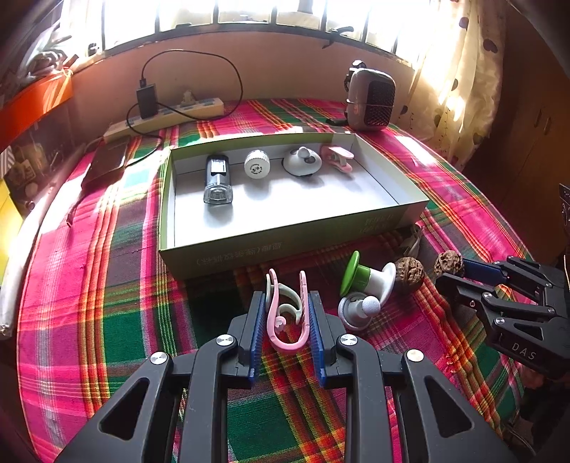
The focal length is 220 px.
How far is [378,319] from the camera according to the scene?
0.143 m

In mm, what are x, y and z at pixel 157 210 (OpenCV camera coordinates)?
(-128, -32, 193)

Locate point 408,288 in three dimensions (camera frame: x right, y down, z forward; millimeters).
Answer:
(93, 35, 144)

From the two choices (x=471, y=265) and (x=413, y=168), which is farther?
(x=413, y=168)

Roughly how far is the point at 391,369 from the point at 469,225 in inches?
11.39

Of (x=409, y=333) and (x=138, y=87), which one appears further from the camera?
(x=138, y=87)

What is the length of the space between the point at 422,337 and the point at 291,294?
0.112 metres

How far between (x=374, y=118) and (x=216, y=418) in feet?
1.545

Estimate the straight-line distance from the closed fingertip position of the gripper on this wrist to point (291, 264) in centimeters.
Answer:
4.1

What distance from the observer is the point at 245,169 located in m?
0.219

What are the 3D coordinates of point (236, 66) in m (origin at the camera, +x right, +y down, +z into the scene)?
(-0.116, -0.423, 0.395)

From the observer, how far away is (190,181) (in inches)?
8.64

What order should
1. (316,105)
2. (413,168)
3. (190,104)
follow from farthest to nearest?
(316,105), (190,104), (413,168)

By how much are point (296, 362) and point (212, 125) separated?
0.377 meters

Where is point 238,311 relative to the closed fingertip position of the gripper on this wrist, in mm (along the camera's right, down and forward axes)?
(-31, 11, 9)

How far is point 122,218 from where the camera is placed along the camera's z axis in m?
0.182

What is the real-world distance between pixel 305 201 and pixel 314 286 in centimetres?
9.4

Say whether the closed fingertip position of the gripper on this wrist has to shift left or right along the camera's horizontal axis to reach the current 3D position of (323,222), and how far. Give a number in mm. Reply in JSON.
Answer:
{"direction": "right", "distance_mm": 27}

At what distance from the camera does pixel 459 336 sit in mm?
132

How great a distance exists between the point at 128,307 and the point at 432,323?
0.777 feet

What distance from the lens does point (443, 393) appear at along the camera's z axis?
0.044 m

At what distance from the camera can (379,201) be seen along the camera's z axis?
0.229 m

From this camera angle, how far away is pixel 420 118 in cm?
60.8

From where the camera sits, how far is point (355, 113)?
0.350 metres

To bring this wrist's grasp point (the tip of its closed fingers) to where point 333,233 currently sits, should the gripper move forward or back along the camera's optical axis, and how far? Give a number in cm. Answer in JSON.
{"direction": "forward", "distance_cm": 3.3}

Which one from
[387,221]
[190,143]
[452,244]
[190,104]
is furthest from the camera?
[190,104]

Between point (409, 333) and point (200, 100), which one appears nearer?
point (409, 333)
